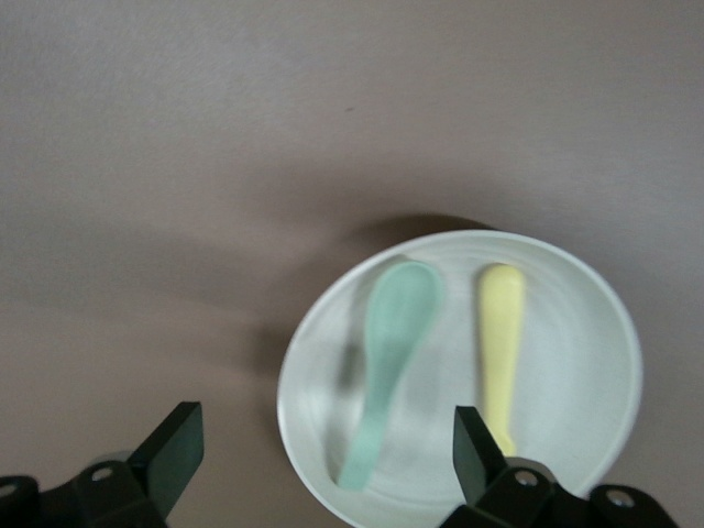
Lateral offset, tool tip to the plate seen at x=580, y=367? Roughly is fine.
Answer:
Maybe 15 cm right.
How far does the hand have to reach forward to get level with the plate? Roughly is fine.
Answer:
Around 9 cm forward.
